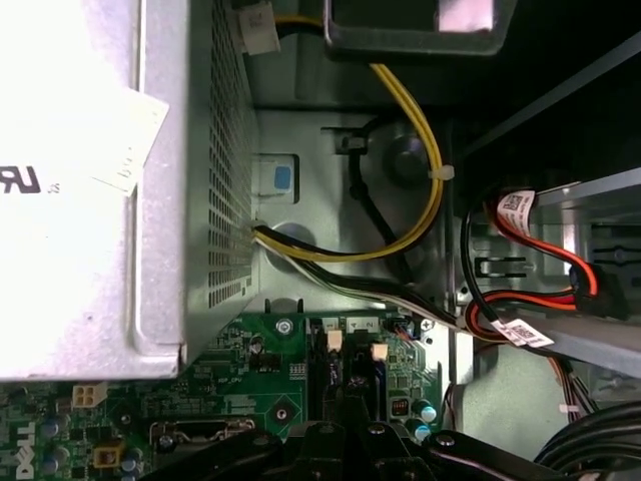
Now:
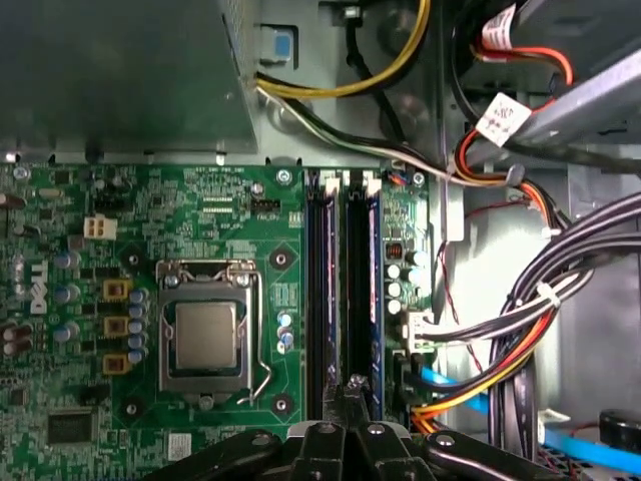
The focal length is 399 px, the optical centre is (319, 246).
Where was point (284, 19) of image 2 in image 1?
[284, 148]
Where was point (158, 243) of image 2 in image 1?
[152, 400]
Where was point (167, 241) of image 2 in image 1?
[162, 397]
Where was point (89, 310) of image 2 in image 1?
[79, 474]
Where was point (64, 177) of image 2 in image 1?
hidden
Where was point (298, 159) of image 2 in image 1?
[300, 301]
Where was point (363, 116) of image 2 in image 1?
[367, 251]
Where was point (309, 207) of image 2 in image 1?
[311, 357]
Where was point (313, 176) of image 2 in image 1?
[316, 328]
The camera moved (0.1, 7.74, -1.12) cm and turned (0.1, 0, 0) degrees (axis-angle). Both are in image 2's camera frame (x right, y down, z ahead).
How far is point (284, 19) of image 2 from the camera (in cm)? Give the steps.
In image 1: (284, 148)
Lens distortion: small
With the camera's turn undone = (284, 148) rotated by (-0.1, 0, 0) degrees = (284, 149)
Shift in y = 149 - 19 = 130 px
Pixels from centre = 149 - 246 = -97 px
Depth = (focal length * move down - pixels from centre * move ahead) / shift = (399 * 7.74 - (-97) * (-1.12)) / 130 = (3088.26 - 108.64) / 130 = 2979.62 / 130 = 22.9 cm
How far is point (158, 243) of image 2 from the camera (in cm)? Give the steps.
In image 1: (152, 400)
Lens distortion: small
With the camera's turn undone = (152, 400) rotated by (-0.1, 0, 0) degrees = (152, 401)
Shift in y = 401 - 243 = 158 px
Pixels from centre = 401 - 246 = 155 px
Depth = (focal length * move down - pixels from centre * move ahead) / shift = (399 * 7.74 - 155 * (-1.12)) / 158 = (3088.26 - (-173.6)) / 158 = 3261.86 / 158 = 20.6 cm
